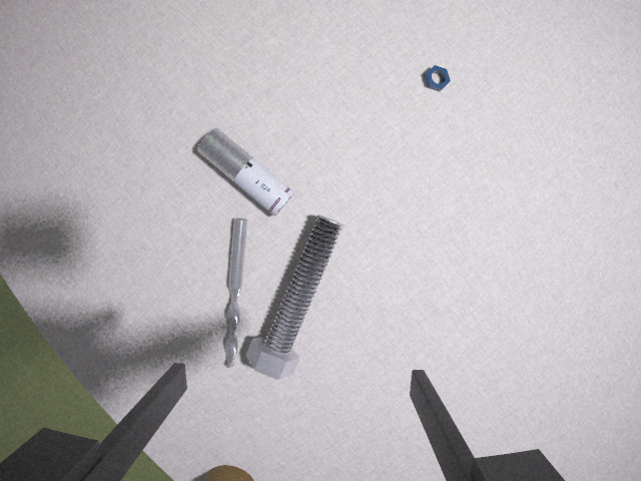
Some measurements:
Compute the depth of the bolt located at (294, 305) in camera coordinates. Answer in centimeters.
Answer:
About 27.0cm from the camera.
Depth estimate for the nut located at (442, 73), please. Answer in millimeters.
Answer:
It's roughly 272mm from the lens.
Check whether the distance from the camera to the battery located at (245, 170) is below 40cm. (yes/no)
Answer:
Yes.
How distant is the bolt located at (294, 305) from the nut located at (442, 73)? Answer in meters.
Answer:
Just about 0.194m.
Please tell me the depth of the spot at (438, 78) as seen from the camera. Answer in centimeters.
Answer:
Somewhere near 27.8cm.
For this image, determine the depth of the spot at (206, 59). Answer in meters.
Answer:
Somewhere near 0.273m.
